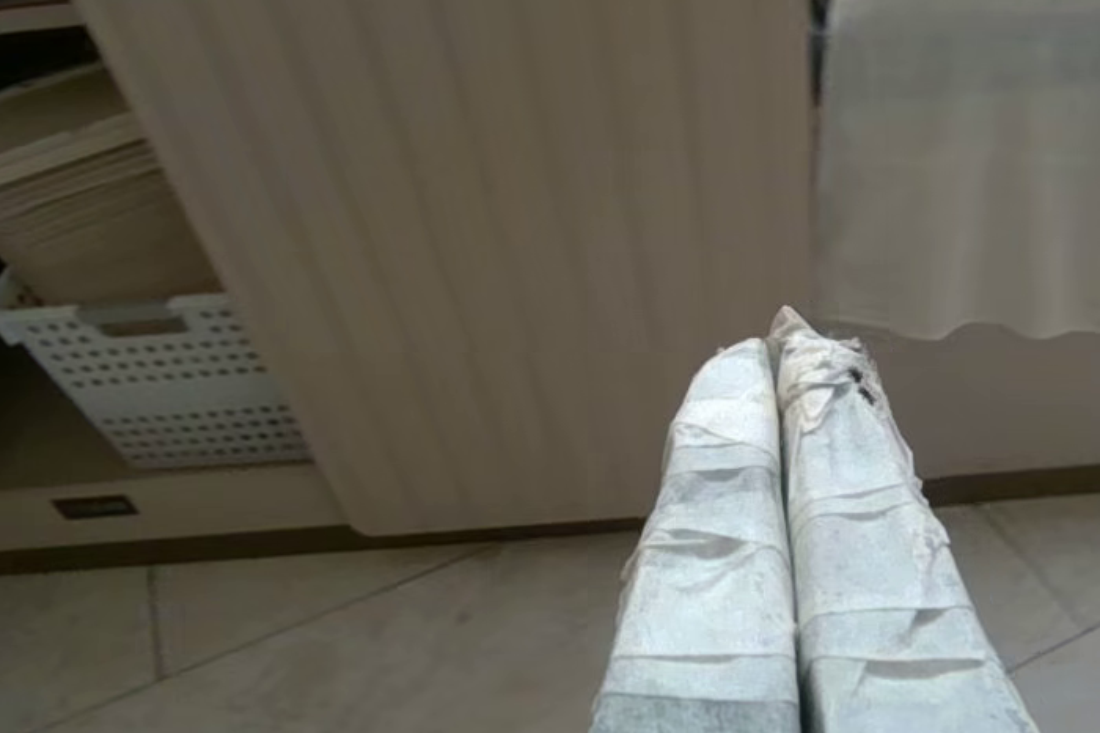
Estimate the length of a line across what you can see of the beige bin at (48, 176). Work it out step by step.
True size ≈ 17.9 cm
Edges: (4, 89), (113, 301)
Size in pixels = √((113 − 4)² + (301 − 89)²) = 238 px
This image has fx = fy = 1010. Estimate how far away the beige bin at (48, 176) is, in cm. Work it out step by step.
Distance from the camera = focal length × true size / size in pixels = 1010 × 17.9 / 238 = 76.0 cm
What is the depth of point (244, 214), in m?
0.651
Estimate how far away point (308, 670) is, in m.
0.856
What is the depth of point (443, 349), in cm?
74.1
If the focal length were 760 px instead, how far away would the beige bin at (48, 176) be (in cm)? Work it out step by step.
Distance from the camera = focal length × true size / size in pixels = 760 × 17.9 / 238 = 57.2 cm
